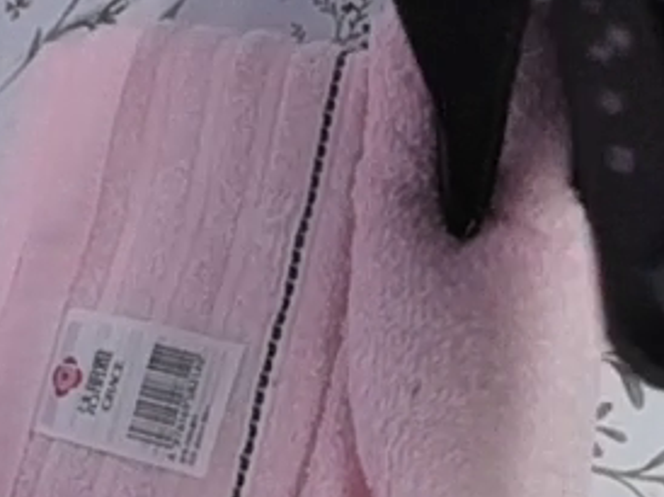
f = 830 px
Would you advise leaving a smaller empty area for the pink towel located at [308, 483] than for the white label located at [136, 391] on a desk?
No
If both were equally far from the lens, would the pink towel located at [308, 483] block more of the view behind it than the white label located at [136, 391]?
Yes
